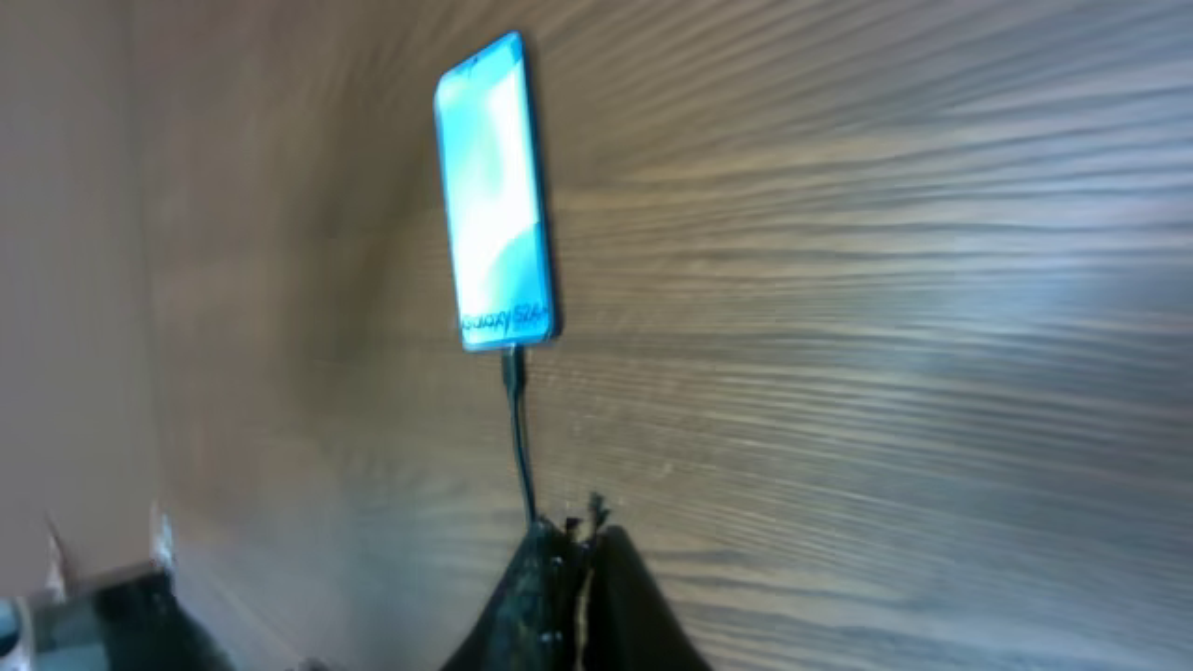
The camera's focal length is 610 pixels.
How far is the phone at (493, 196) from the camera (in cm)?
32.7
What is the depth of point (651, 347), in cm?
27.3
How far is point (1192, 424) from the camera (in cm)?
16.1
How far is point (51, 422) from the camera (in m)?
0.690
